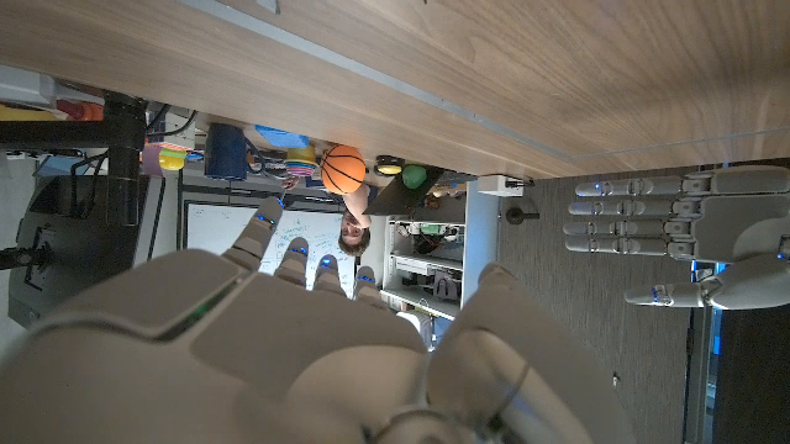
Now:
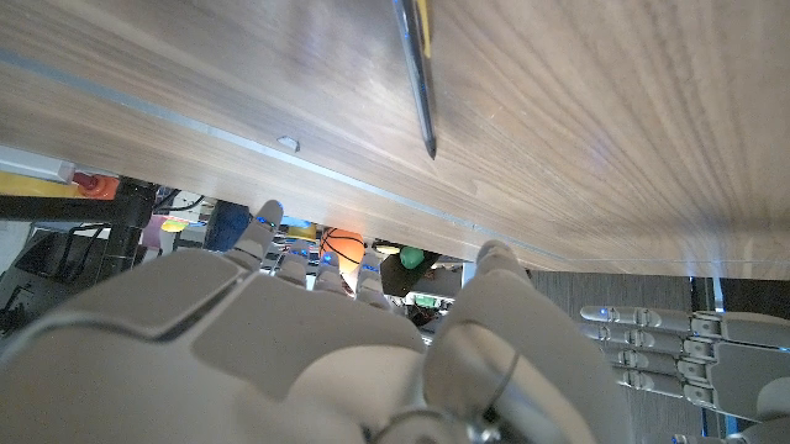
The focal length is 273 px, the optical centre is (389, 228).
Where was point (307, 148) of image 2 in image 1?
[288, 9]
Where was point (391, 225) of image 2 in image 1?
[390, 129]
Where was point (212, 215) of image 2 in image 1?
[207, 143]
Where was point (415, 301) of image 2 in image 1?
[420, 230]
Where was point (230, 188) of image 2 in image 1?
[218, 93]
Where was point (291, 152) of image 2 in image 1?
[272, 19]
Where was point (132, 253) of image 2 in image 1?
[136, 176]
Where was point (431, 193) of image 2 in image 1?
[426, 67]
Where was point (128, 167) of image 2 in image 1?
[108, 73]
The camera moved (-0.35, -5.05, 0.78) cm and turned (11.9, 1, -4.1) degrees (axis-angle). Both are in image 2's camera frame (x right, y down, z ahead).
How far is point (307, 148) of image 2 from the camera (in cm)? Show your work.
Match in image 1: (288, 9)
Lens distortion: small, but non-square pixels can throw off triangulation
Depth ≈ 22.1 cm
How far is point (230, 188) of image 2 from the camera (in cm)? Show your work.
Match in image 1: (218, 93)
Lens distortion: small, but non-square pixels can throw off triangulation
Depth ≈ 36.3 cm
